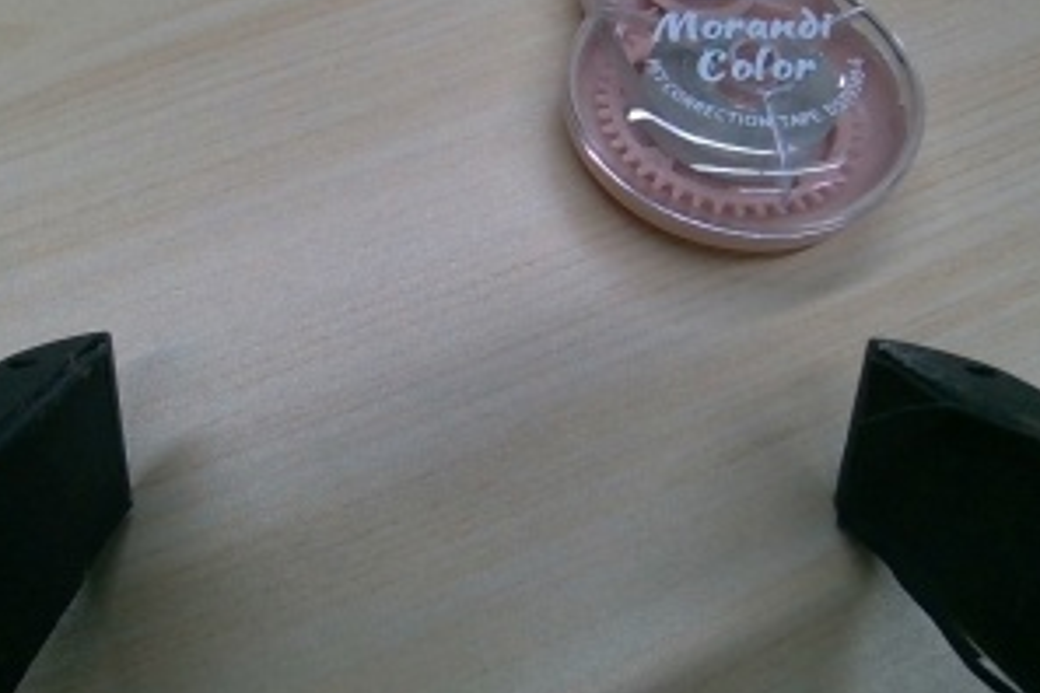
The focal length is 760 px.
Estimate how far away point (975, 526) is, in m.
0.071
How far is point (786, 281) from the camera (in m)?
0.113
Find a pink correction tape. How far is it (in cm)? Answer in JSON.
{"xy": [744, 120], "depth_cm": 10.8}
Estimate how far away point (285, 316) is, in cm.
11.1
